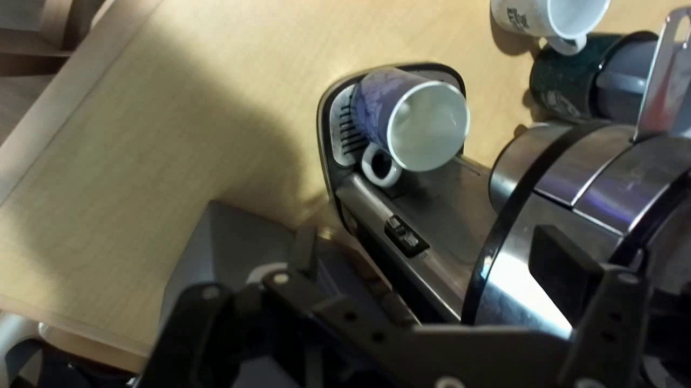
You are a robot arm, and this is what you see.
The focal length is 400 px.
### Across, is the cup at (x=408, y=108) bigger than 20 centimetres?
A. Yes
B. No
B.

